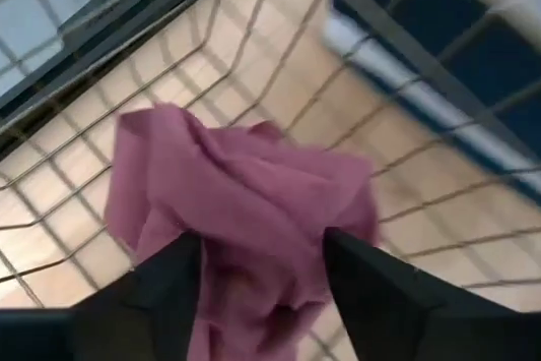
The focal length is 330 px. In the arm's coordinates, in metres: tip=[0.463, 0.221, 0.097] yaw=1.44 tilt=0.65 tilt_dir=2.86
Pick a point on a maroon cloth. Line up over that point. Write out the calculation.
Maroon cloth: pixel (243, 215)
Going straight down, the gripper lands at: (260, 238)
Gap right in the picture ≈ -0.008 m
Gap up in the picture ≈ 0.005 m
Picture right, in the arm's axes = (cos(yaw), sin(yaw)) = (cos(1.44), sin(1.44)) = (0.130, 0.991)
Picture up, in the arm's axes = (-sin(yaw), cos(yaw)) = (-0.991, 0.130)
Move = gap right × picture right + gap up × picture up = -0.008 × (0.130, 0.991) + 0.005 × (-0.991, 0.130) = (-0.006, -0.007) m
Target = tip + move = (0.463, 0.221) + (-0.006, -0.007) = (0.457, 0.214) m
Distance to move = √((-0.006)² + (-0.007)²) = 0.009 m
Lined up before moving (within 0.02 m)? 0.009 < 0.02, so yes
